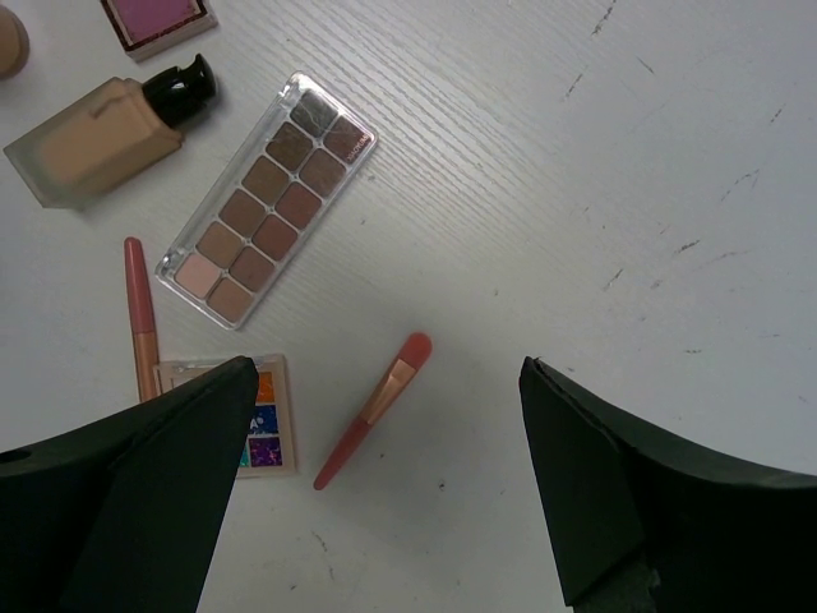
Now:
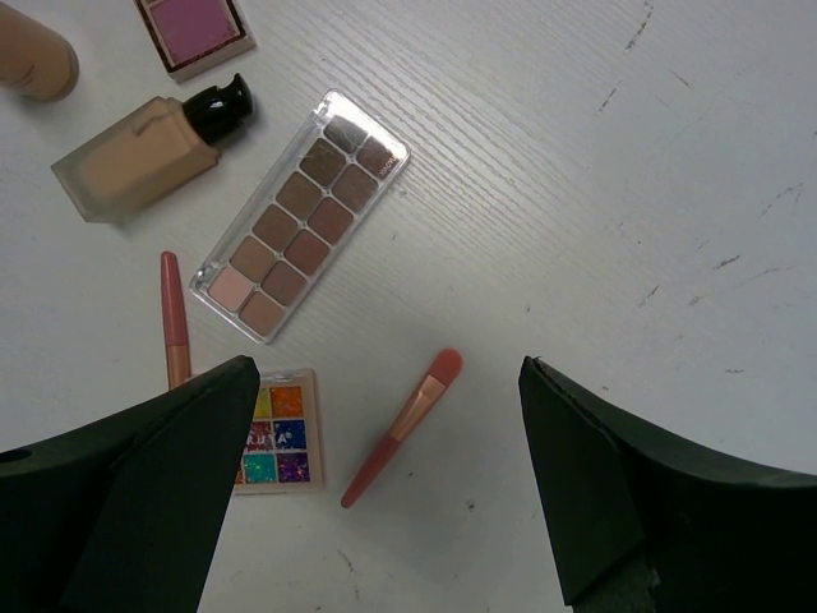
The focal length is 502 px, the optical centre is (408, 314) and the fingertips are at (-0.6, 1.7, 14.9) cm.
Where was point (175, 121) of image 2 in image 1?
[134, 103]
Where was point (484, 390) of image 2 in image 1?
[454, 372]
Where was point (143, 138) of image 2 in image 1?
[101, 121]
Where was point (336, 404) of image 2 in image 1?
[306, 388]
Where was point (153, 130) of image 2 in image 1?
[112, 113]
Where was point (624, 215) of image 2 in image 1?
[590, 200]
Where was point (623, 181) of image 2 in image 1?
[589, 167]
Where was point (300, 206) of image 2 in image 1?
[267, 191]
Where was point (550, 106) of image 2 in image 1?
[518, 91]
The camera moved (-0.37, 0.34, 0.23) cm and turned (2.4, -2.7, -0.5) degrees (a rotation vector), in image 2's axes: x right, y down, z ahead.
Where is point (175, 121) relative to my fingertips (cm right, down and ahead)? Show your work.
Match in image 1: (134, 103)
Lens distortion: small, but the parallax is too slight for a reliable depth
Depth ≈ 23.4 cm
Right of the camera ≈ -11.0 cm
Down from the camera ≈ -9.1 cm
Offset = (right, down, depth) − fingertips = (-11.0, -9.1, 23.4) − (-0.6, 1.7, 14.9) = (-10.4, -10.8, 8.5) cm
Is that point where the fingertips would close? no
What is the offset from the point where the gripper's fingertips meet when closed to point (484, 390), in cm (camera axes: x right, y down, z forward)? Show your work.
Match in image 1: (454, 372)
Lens distortion: small
Without the rotation = (454, 372) rotated by (-2.4, 2.7, 0.5) degrees = (478, 394)
Disparity in x = 478 − 484 = -6 px, too small to triangulate
Depth ≈ 27.8 cm
Right of the camera = (x − centre x) × depth ÷ focal length = (484 − 408) × 27.8 ÷ 502 = 4.2 cm
Down from the camera = (y − centre y) × depth ÷ focal length = (390 − 314) × 27.8 ÷ 502 = 4.2 cm
Offset = (right, down, depth) − fingertips = (4.2, 4.2, 27.8) − (-0.6, 1.7, 14.9) = (4.8, 2.5, 12.9) cm
Is that point where the fingertips would close? no
